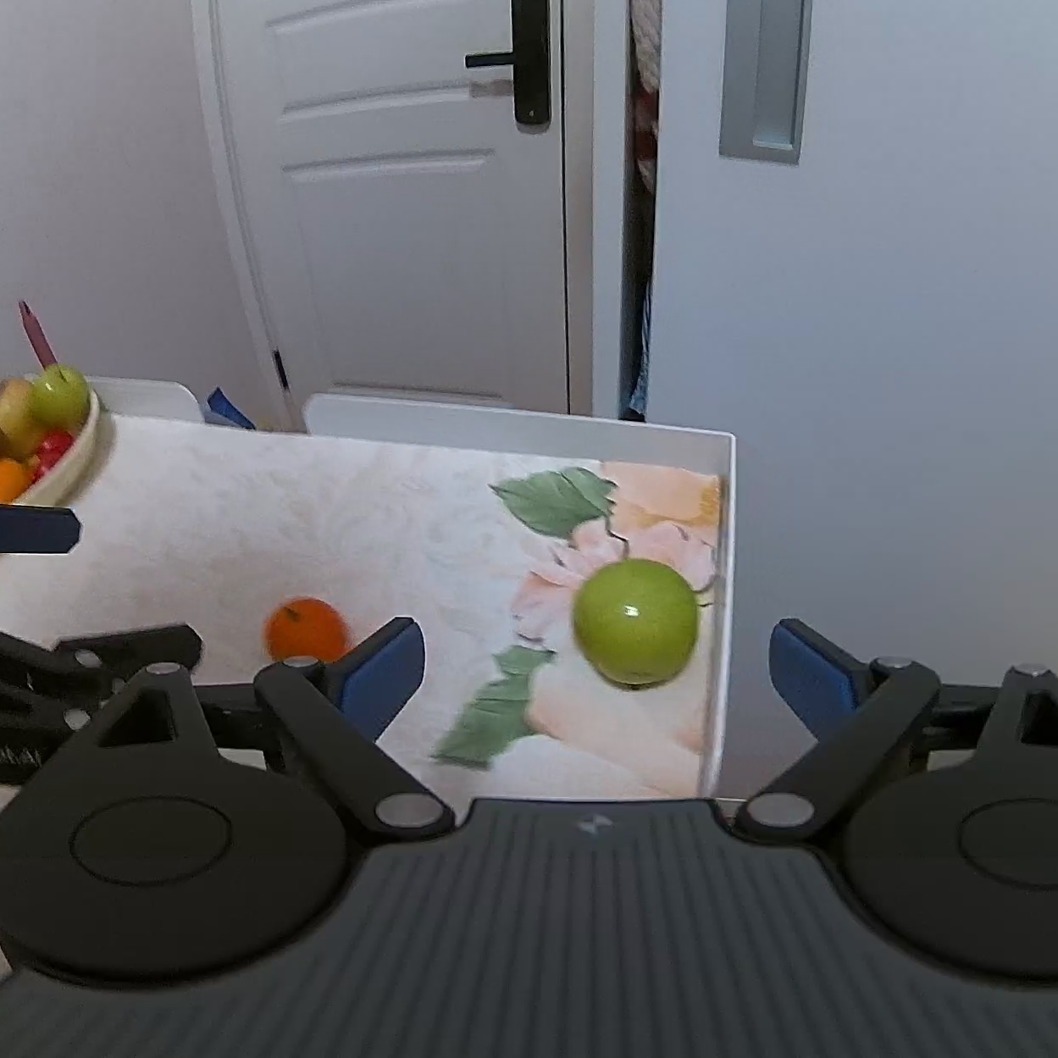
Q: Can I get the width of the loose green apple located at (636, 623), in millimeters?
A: approx. 51 mm
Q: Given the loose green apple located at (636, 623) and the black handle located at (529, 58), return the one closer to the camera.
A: the loose green apple
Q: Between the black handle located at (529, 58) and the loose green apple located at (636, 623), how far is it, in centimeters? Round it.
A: approx. 106 cm
